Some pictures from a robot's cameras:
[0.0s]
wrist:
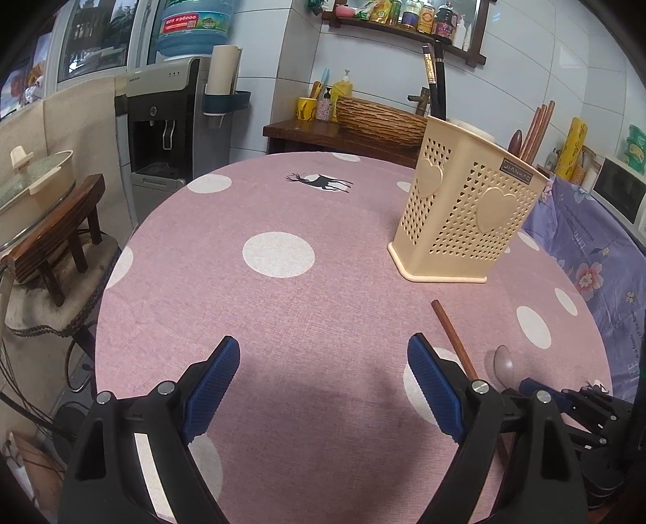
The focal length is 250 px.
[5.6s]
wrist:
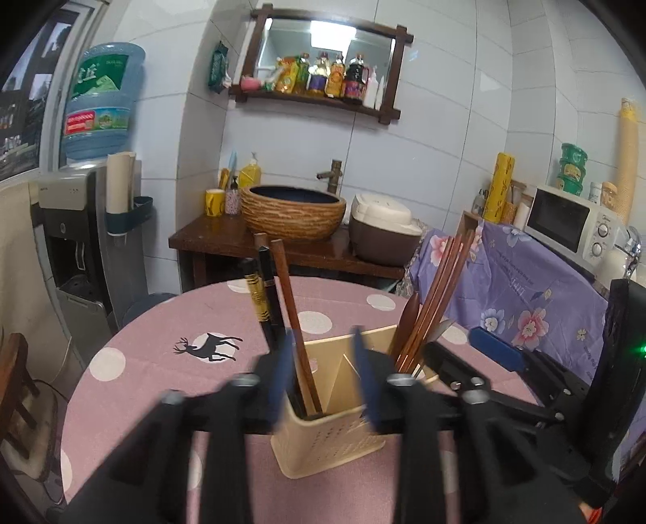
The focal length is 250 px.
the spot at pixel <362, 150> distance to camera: 104 cm
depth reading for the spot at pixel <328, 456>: 19 cm
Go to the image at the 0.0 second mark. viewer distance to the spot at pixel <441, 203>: 19 cm
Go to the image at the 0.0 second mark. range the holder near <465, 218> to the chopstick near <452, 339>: 11 cm
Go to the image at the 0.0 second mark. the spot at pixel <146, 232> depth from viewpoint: 23 cm
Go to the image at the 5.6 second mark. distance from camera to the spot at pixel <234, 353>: 35 cm
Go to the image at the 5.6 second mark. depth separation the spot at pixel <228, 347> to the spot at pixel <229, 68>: 39 cm
